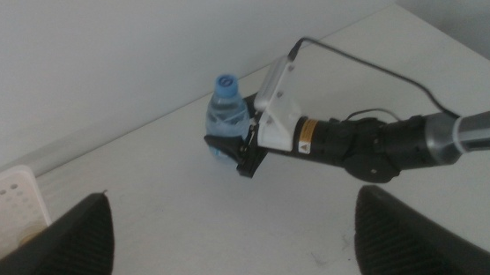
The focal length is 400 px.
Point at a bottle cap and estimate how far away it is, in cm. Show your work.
Pixel: (226, 80)
Edges: (215, 85), (237, 85)
Size in pixels = 237 − 215 = 22 px
Actual size ≈ 3.0 cm
Depth = focal length × actual size ÷ size in pixels = 400 × 3.0 ÷ 22 = 54.5 cm
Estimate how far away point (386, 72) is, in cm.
76.0
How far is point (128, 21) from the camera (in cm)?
57.8
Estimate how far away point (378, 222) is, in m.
0.102
